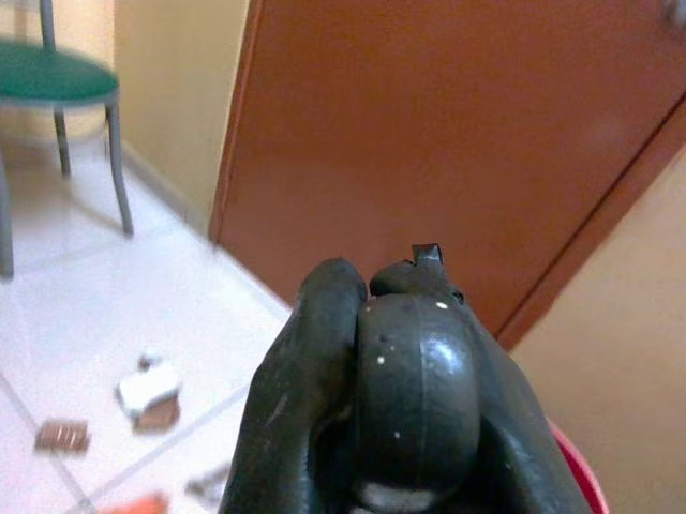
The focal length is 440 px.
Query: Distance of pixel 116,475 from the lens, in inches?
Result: 29.2 inches
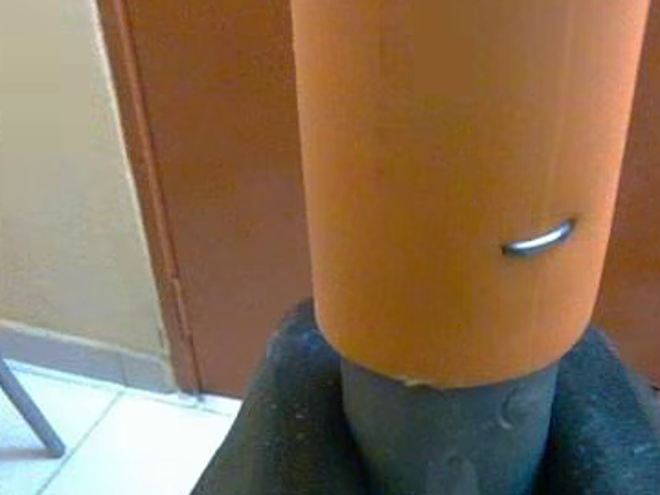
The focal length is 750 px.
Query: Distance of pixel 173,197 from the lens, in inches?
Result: 41.4 inches
